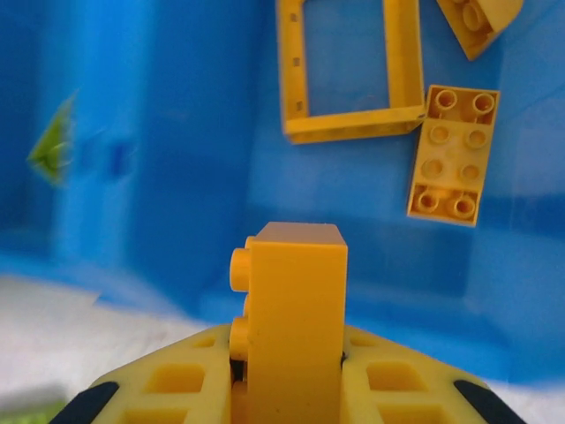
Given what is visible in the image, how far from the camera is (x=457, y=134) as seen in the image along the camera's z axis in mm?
162

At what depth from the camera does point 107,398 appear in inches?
2.28

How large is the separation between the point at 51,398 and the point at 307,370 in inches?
9.97

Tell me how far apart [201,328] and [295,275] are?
0.545ft

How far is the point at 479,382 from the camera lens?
0.062 metres

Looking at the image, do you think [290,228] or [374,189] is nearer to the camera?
[290,228]

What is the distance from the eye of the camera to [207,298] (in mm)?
152

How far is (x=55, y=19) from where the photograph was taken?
0.742ft

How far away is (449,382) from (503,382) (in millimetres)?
94

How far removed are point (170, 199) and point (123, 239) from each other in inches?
1.00

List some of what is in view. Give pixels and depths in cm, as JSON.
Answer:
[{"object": "yellow-orange brick", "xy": [296, 291], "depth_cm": 6.8}, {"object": "yellow plate", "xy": [452, 155], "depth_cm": 16.3}]

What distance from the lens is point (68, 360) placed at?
0.770 feet

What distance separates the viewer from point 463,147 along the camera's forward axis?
6.36 inches

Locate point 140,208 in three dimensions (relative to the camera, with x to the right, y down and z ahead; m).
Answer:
(-0.041, -0.001, 0.104)

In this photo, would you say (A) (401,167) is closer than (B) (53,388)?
Yes

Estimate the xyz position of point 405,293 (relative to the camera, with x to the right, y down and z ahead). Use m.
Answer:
(0.069, 0.044, 0.187)

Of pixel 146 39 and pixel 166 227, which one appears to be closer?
pixel 146 39

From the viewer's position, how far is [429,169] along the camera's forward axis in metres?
0.165
